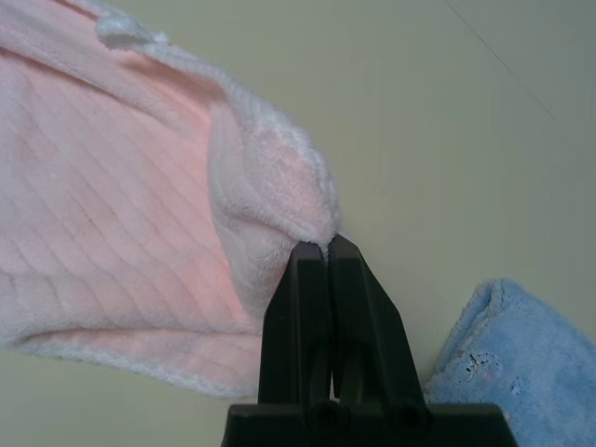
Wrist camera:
Can you tell how far the spot at x=114, y=87 is from the camera?
Options: 25.8 cm | 18.1 cm
18.1 cm
Which object lies further away from the lens, the spot at x=111, y=204 or the spot at x=532, y=52?
Options: the spot at x=111, y=204 | the spot at x=532, y=52
the spot at x=532, y=52
checking depth order, the spot at x=41, y=220 or the spot at x=495, y=425 nearer the camera?
Options: the spot at x=41, y=220 | the spot at x=495, y=425
the spot at x=495, y=425
is the spot at x=148, y=212 further away than 40 cm from cam
Options: Yes | No
No
i need the depth for the spot at x=437, y=386
Options: 17.9 cm | 9.3 cm | 34.5 cm
17.9 cm
What is the distance between the spot at x=532, y=52 and the spot at x=148, y=212, measured point to point?
Options: 33.6 cm | 19.4 cm
33.6 cm
